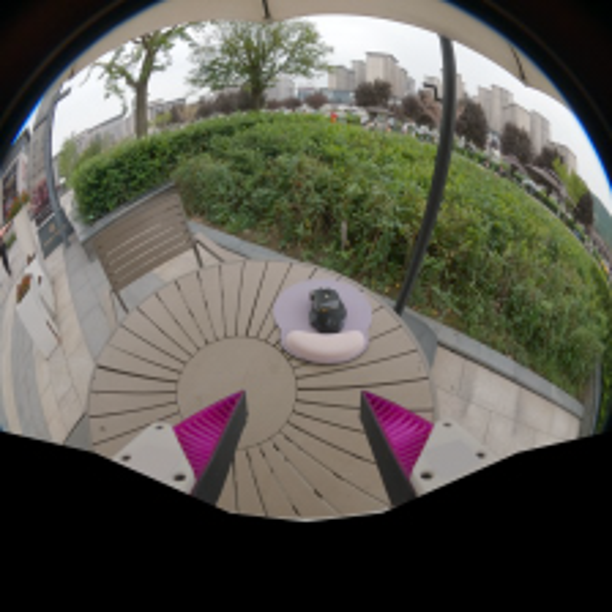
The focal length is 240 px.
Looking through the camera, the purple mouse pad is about 48.3 cm away.
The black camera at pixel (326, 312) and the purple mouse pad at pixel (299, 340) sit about 8.5 cm from each other.
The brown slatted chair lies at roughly 87.4 cm from the camera.
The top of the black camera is 4.7 cm above the table.
